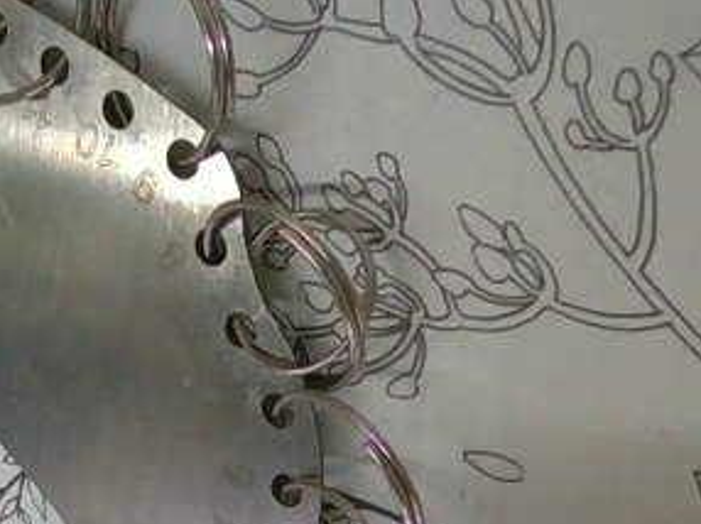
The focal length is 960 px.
Q1. Estimate the distance that separates the surface at 621,30 and the surface at 572,69. Use inches. Reply in plain English.
A1. About 0.2 in apart.

Q2. What is the distance between the camera and the surface at 199,231? Use inches. Reply in plain English.
A2. 4.4 in from the camera.

Q3. I want the one farther from the camera, the surface at 55,341 or the surface at 535,82. Reply in plain English.
A3. Looks like the surface at 55,341.

Q4. Could you tell me how far apart the surface at 199,231 and the surface at 547,422 really are? Use inches. Reply in plain English.
A4. About 1.8 in apart.

Q5. Estimate the distance that separates the surface at 55,341 and the surface at 160,42. Use inches. Reply in plain English.
A5. Roughly 1.6 in.

